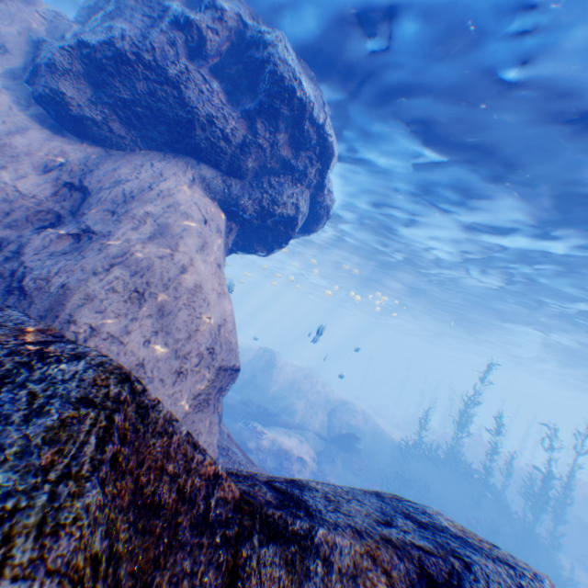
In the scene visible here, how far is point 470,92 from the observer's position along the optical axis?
6.78 m

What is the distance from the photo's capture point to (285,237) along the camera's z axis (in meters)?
8.16

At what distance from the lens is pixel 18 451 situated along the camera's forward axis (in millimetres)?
955

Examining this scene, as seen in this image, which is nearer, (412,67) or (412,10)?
(412,10)

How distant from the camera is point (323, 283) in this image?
37.0 meters

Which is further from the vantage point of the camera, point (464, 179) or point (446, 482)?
point (446, 482)

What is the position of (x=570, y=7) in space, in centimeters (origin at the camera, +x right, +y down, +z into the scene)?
(452, -469, 482)

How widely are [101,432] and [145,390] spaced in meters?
0.37

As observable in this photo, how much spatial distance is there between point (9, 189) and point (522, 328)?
28521 millimetres

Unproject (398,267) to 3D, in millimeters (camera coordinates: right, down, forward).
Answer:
(7205, -1809, 20312)

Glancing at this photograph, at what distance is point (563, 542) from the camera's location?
1764 cm

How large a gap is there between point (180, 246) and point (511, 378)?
219ft

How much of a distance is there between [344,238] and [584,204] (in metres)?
11.7

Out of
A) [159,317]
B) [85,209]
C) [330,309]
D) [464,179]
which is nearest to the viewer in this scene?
[159,317]

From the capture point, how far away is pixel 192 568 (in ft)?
4.00

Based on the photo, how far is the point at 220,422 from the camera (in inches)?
236

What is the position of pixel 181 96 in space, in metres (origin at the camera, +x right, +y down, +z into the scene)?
(-2.20, -3.88, 5.76)

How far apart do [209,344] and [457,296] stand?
2066 centimetres

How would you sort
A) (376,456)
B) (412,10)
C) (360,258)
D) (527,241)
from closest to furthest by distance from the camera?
(412,10) < (527,241) < (376,456) < (360,258)

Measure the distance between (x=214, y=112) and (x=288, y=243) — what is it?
64.8 feet

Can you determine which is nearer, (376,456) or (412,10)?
(412,10)

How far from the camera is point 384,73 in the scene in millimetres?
7180

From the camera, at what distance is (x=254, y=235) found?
8.13 meters
